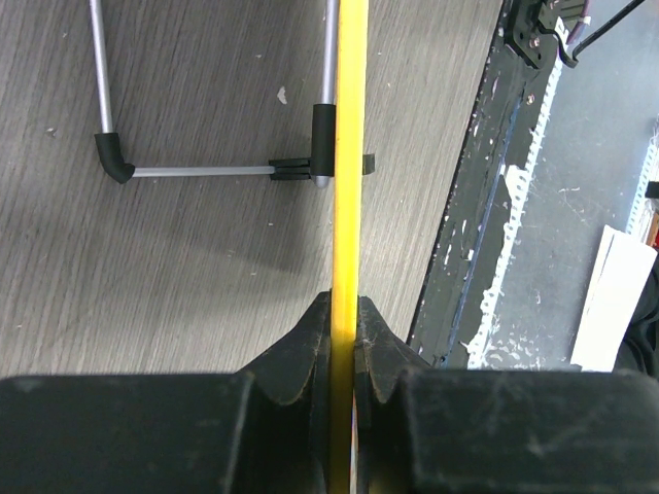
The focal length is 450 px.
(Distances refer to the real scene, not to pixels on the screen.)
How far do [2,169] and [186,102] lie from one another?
0.09m

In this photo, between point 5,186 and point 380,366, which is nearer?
point 380,366

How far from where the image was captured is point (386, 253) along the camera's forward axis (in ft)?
1.22

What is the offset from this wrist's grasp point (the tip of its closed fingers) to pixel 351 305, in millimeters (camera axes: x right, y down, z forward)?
(1, -5, -45)

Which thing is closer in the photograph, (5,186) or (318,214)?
(5,186)

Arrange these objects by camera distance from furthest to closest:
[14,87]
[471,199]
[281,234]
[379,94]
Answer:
1. [471,199]
2. [379,94]
3. [281,234]
4. [14,87]

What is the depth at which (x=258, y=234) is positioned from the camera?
0.29m

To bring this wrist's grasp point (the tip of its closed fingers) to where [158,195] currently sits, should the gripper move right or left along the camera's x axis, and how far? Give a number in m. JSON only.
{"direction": "left", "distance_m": 0.099}

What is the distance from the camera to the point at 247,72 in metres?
0.27

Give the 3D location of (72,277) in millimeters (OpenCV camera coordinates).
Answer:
(-131, 15, 231)

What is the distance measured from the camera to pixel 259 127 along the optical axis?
0.28 metres

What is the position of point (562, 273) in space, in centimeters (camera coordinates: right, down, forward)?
(31.2, 3.5, 57.9)

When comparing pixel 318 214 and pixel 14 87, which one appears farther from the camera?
pixel 318 214

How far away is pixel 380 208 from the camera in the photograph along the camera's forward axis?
0.36 meters

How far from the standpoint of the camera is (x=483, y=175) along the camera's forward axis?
17.14 inches

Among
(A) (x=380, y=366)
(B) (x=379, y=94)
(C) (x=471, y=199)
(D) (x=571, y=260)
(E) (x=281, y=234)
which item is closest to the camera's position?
(A) (x=380, y=366)

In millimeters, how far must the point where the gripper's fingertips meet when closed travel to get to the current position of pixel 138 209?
149

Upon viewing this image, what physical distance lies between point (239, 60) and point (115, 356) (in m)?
0.18

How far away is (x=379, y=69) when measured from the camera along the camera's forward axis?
1.088 feet

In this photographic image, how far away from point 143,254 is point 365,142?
176 mm

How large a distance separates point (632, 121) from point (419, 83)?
0.48 metres

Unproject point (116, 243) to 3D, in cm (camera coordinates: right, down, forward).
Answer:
(-11.3, -0.2, 24.1)

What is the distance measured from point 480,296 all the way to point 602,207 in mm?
308

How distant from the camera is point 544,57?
454 mm

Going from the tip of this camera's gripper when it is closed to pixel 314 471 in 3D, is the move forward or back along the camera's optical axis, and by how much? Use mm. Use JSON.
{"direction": "back", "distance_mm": 90}

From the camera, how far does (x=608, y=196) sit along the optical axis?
0.63m
